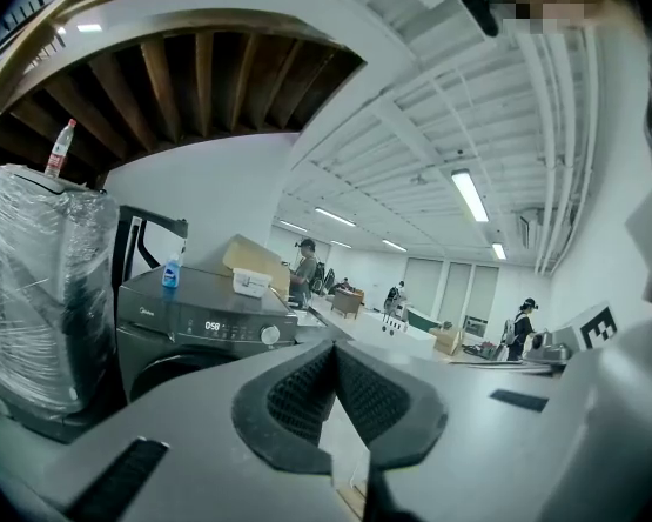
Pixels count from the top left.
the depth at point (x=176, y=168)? Approx. 127.5 centimetres
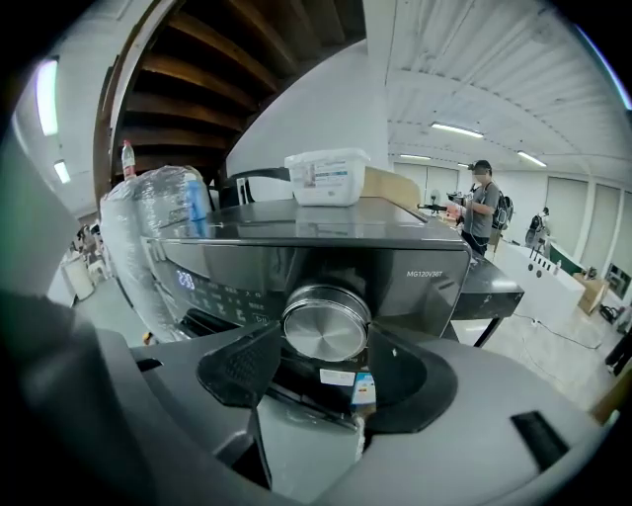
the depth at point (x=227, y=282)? Approx. 12.0 centimetres
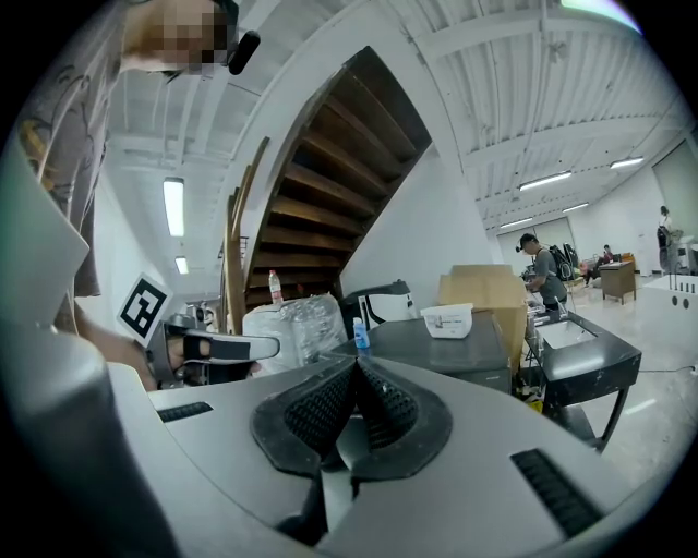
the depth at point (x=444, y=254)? Approx. 158.8 centimetres
